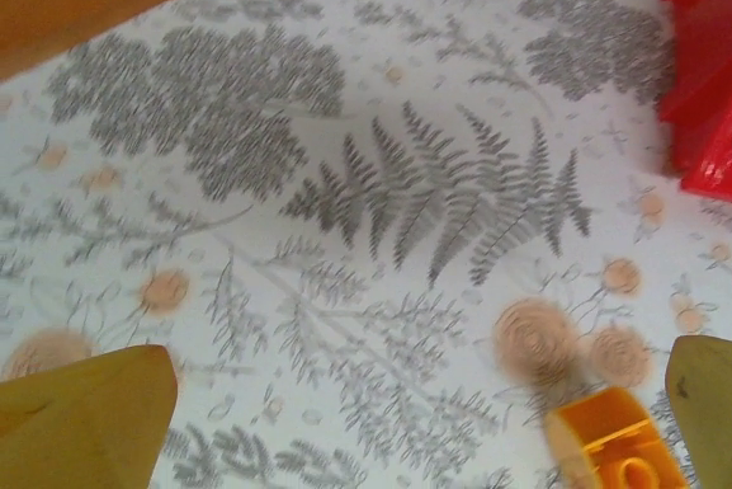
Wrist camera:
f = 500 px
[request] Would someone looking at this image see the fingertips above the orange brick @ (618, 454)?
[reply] Yes
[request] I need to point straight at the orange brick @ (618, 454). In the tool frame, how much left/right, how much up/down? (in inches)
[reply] 3 in to the right, 4 in down
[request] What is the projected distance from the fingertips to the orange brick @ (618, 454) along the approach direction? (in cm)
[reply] Approximately 5 cm
